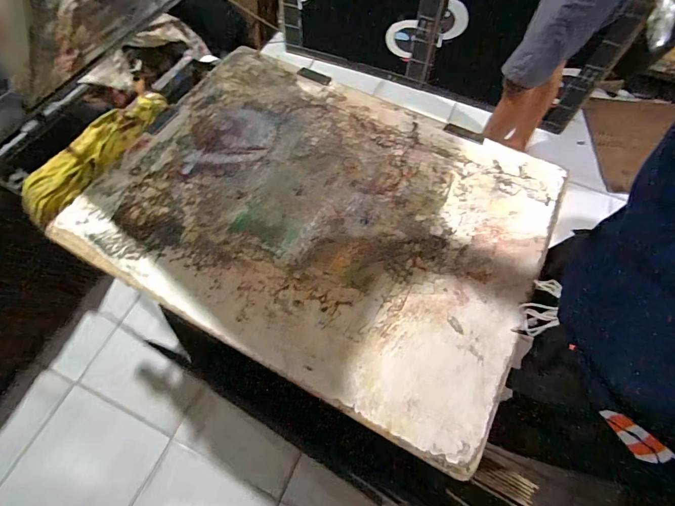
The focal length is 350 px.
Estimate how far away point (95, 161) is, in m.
0.71
